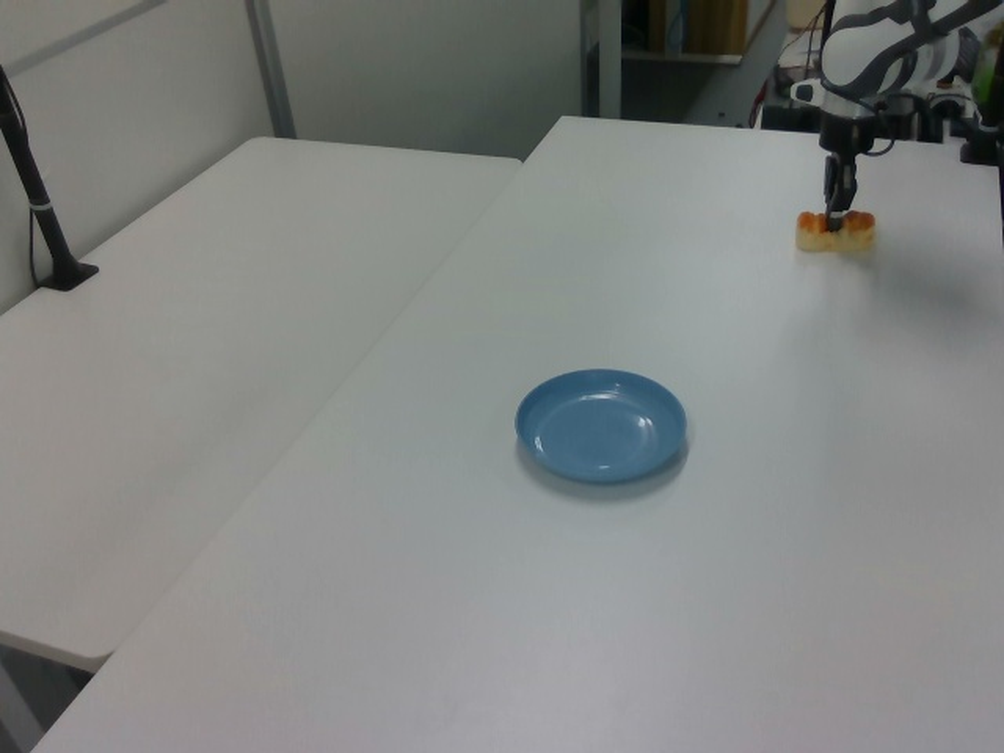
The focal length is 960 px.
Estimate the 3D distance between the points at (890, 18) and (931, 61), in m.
0.11
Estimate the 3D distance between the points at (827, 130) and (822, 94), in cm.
5.0
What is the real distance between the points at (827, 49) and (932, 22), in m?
0.14
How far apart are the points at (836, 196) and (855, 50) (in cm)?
25.1
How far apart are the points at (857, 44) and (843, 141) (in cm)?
20.4
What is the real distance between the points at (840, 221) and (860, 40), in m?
0.33
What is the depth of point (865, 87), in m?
1.17
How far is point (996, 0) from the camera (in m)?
1.02
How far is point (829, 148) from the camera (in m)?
1.35
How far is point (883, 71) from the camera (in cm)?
115.4
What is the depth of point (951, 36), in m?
1.19
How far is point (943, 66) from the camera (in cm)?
120.3
